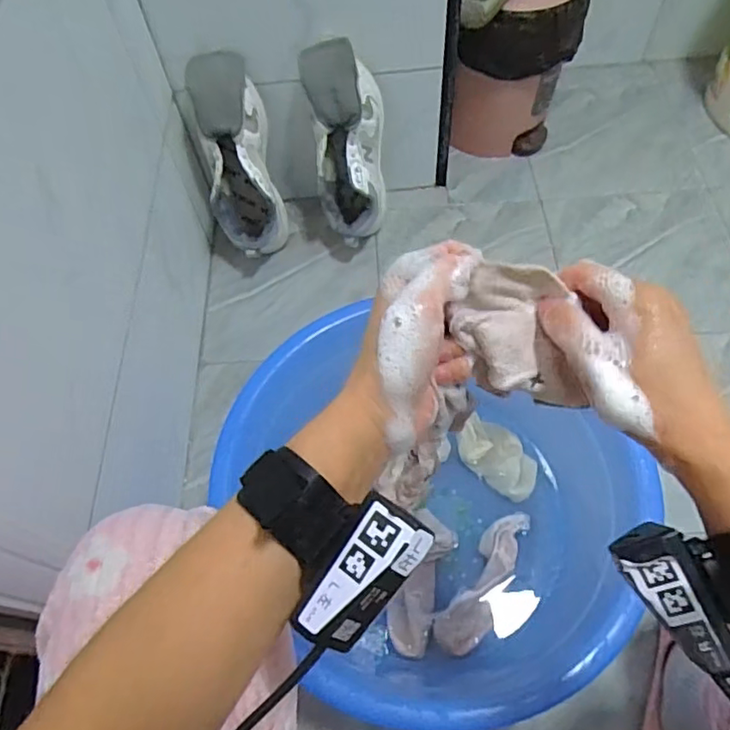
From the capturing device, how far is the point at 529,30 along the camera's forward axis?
91.3 centimetres

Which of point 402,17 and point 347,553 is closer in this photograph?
point 347,553

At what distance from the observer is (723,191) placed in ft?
3.509

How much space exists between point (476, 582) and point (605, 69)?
1.130 meters

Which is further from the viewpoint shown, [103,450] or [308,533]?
[103,450]

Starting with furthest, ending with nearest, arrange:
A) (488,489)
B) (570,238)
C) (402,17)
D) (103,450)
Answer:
1. (570,238)
2. (402,17)
3. (488,489)
4. (103,450)

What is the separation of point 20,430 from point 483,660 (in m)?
0.534

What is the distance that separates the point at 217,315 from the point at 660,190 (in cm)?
84.8

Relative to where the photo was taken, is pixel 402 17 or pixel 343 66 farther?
pixel 402 17

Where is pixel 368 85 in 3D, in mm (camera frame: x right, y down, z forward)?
(4, -414, 856)

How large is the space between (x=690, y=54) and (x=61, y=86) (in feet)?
4.181

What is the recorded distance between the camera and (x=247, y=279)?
3.355 ft

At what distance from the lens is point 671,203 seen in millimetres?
1061

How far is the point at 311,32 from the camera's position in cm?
90.9

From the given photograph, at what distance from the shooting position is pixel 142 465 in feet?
2.300

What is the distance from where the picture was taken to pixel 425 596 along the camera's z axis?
699 millimetres

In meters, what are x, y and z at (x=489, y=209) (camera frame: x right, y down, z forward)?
(0.233, -0.290, 1.076)

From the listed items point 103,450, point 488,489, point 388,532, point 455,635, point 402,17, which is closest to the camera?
point 388,532

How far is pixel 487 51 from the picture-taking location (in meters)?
0.945

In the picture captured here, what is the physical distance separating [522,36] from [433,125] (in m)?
0.194

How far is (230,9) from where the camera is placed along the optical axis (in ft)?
2.789

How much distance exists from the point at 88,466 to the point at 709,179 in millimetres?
1150

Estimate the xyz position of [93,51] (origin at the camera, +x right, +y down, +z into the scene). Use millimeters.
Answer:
(-291, -336, 619)
